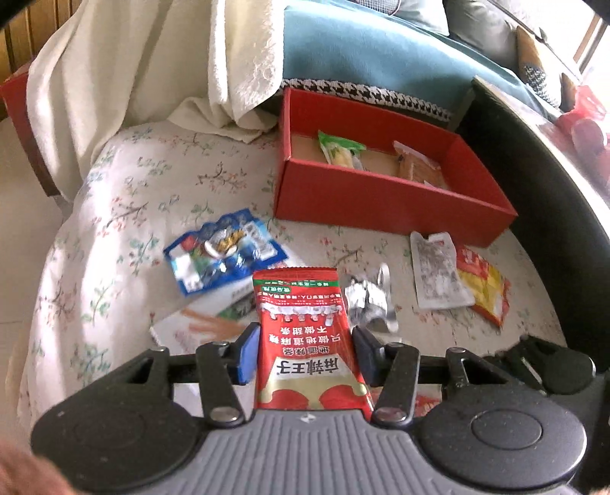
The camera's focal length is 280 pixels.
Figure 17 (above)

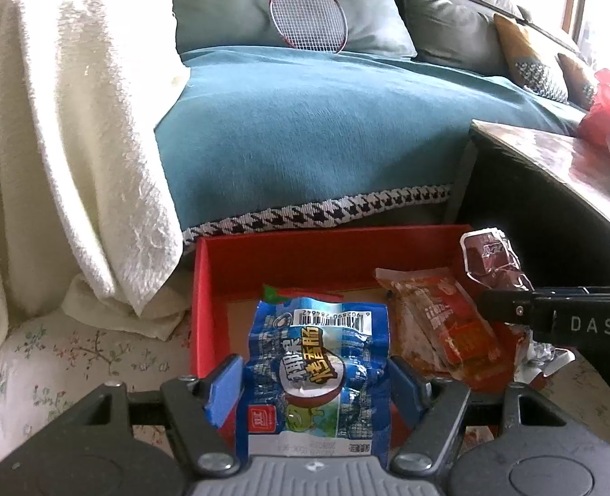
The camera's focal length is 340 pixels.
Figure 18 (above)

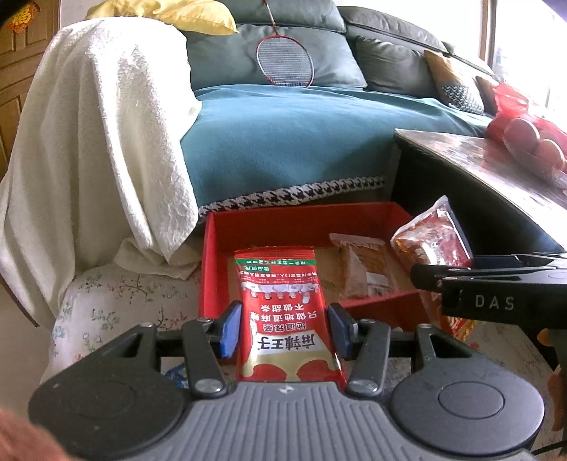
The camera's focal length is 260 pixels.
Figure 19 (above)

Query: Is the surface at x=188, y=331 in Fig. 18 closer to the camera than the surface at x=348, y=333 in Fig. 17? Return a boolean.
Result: false
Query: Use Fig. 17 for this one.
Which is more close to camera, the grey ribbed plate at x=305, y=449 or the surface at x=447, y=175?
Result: the grey ribbed plate at x=305, y=449
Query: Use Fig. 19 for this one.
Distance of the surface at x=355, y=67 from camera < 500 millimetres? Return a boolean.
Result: false
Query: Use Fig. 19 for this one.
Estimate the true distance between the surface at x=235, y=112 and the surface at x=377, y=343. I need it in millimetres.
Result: 416 millimetres
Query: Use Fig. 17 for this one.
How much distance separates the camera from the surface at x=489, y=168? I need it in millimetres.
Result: 387 millimetres
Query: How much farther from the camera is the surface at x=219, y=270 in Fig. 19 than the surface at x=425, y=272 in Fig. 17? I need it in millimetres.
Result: 68 millimetres
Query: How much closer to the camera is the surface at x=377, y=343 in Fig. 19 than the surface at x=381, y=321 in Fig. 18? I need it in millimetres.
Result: 73 millimetres
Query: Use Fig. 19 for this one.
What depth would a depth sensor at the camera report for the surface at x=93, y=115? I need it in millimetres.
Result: 196 millimetres
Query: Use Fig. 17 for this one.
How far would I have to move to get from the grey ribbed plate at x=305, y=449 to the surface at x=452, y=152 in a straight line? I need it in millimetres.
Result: 466 millimetres
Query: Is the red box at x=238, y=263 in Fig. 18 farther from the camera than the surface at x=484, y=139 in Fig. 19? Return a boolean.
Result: false
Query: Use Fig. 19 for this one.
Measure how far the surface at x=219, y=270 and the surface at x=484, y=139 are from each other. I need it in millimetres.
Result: 712 millimetres
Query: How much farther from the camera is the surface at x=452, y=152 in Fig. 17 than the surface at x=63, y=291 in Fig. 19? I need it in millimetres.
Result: 103 millimetres
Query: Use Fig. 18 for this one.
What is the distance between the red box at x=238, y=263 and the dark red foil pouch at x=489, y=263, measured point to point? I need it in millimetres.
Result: 209 millimetres
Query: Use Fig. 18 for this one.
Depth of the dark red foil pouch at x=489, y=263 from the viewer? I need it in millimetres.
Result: 189 millimetres
